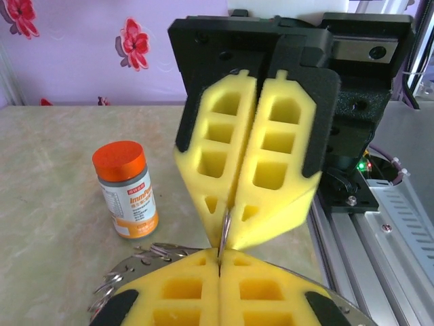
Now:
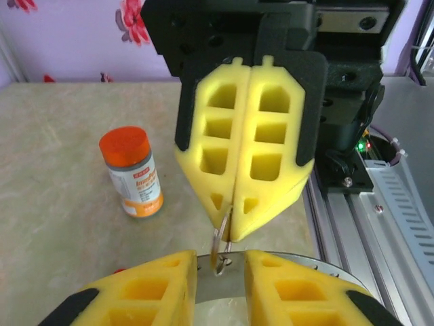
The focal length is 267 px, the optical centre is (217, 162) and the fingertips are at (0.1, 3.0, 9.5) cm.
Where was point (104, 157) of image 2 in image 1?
[96, 172]
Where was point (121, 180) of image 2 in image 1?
[114, 197]
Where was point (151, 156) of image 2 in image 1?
[147, 172]
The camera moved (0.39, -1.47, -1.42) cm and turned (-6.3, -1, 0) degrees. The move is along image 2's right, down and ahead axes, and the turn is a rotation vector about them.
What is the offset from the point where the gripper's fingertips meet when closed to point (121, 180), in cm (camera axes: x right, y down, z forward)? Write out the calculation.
In image 1: (114, 197)
Lens distortion: small
With the camera's turn undone = (114, 197) rotated by (6.3, 1, 0) degrees = (120, 167)
Parallax in y = 167 - 180 = -13 px
Pixels from centre = 167 - 162 = 5 px
Depth = (focal length * move down - pixels from centre * move ahead) / parallax = (267 * (-1.47) - 5 * (-1.42)) / (-13) = (-392.49 - (-7.1)) / (-13) = -385.39 / (-13) = 29.6 cm
Right of the camera = (x - centre x) * depth / focal length = (121 - 217) * 29.6 / 267 = -10.6 cm
Down from the camera = (y - centre y) * depth / focal length = (180 - 162) * 29.6 / 267 = 2.0 cm
Offset = (right, down, depth) - fingertips = (-10.6, 2.0, 29.6) - (0.1, 3.0, 9.5) = (-10.7, -1.0, 20.1) cm
Between the fingers? no
